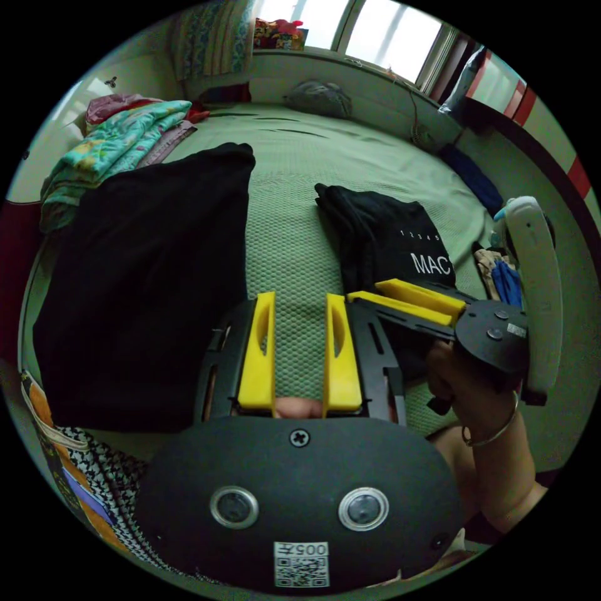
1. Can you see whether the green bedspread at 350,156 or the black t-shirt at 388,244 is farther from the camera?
the green bedspread
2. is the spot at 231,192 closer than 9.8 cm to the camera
no
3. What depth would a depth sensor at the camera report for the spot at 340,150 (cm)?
36.8 cm
